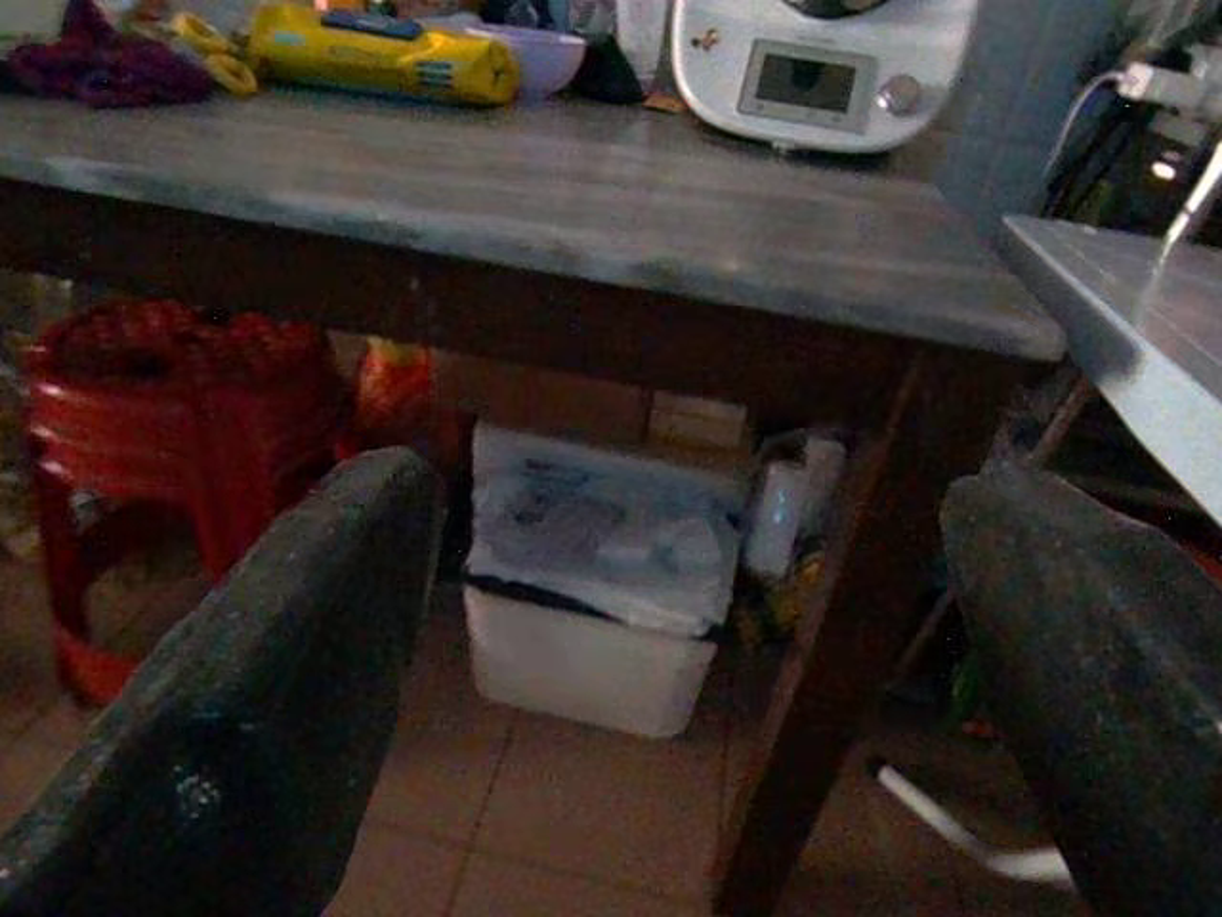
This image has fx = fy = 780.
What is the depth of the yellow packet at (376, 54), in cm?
71.8
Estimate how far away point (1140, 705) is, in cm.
6.5
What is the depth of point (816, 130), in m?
0.735
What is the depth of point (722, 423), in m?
1.053
